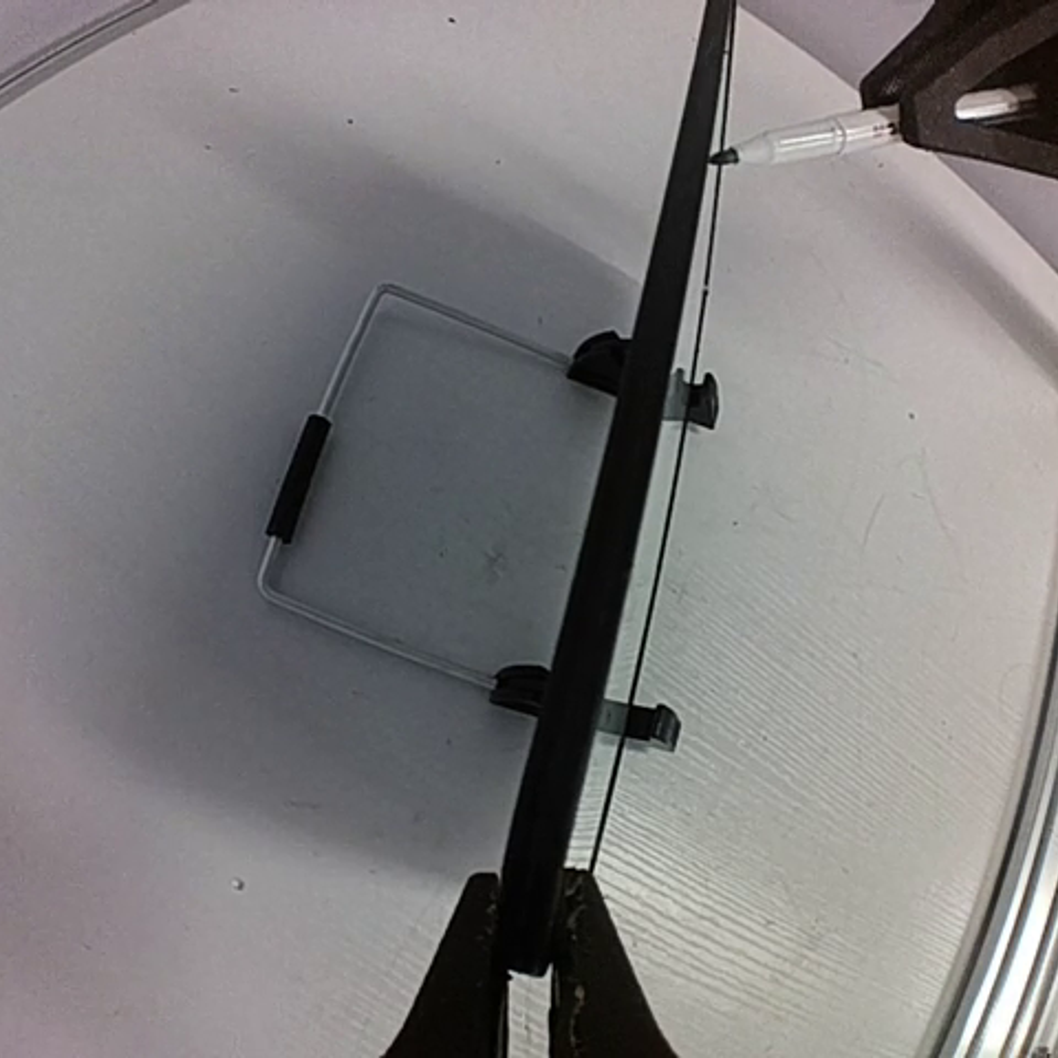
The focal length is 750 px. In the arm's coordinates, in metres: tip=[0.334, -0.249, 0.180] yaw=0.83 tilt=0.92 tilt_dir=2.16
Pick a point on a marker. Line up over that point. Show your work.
Marker: pixel (847, 133)
Going straight down, the gripper lands at: (389, 858)
Error right in the picture ≈ 0.068 m
Error up in the picture ≈ 0.154 m
Picture right, in the arm's axes = (cos(yaw), sin(yaw)) = (cos(0.83), sin(0.83)) = (0.675, 0.738)
Picture up, in the arm's axes = (-sin(yaw), cos(yaw)) = (-0.738, 0.675)
Move = error right × picture right + error up × picture up = 0.068 × (0.675, 0.738) + 0.154 × (-0.738, 0.675) = (-0.068, 0.154) m
Target = tip + move = (0.334, -0.249) + (-0.068, 0.154) = (0.266, -0.095) m
Distance to move = √((-0.068)² + 0.154²) = 0.168 m
Lined up to begin with (within 0.02 m)? 0.168 ≥ 0.02, so no
